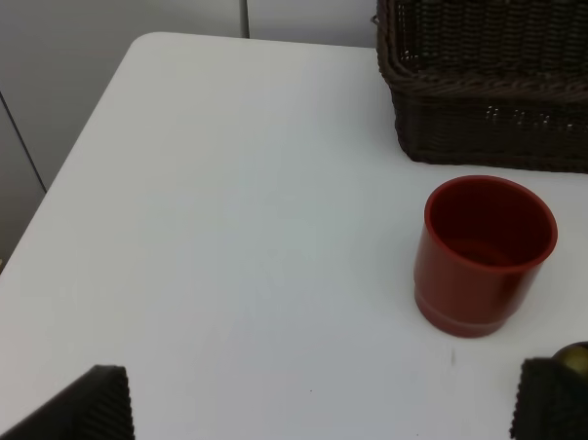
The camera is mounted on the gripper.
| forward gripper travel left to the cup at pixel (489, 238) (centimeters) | 29 |
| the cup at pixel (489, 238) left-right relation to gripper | right |
